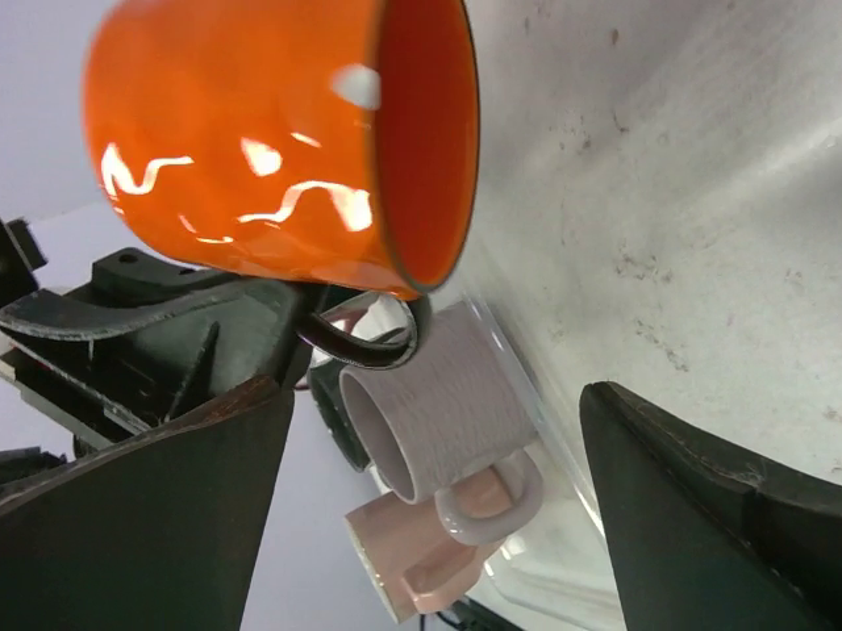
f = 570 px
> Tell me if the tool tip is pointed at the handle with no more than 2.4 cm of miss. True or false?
False
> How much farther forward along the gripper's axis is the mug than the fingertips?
I'd say 2.3 cm.
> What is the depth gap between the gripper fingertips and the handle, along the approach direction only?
Still 3.3 cm.
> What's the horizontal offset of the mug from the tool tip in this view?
3.2 cm to the left, approximately.
